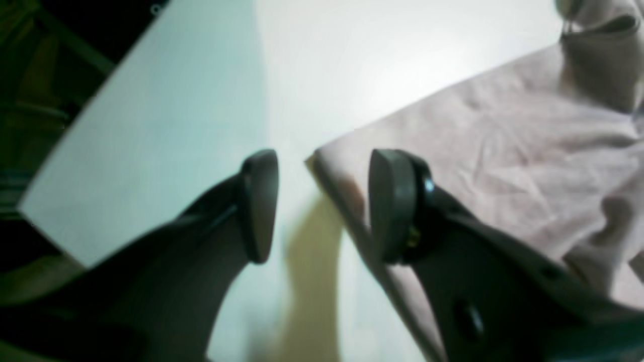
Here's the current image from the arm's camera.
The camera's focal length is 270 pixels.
Report the depth value at point [547, 162]. Answer: approximately 15.6 cm
What is the distance between the camera and point [317, 107]? Answer: approximately 15.9 cm
how far point [487, 71] from the shirt @ [503, 166] Answer: approximately 5.6 cm
camera to the shirt @ [503, 166] distance pls Answer: approximately 15.4 cm
What's the distance from my viewpoint to point [487, 71]? Answer: approximately 15.8 cm
I'd like the distance from the camera to point [50, 217]. Answer: approximately 15.5 cm
Range to point [591, 49]? Answer: approximately 15.7 cm
How distant is point [210, 153] from point [317, 107]? Answer: approximately 6.8 cm
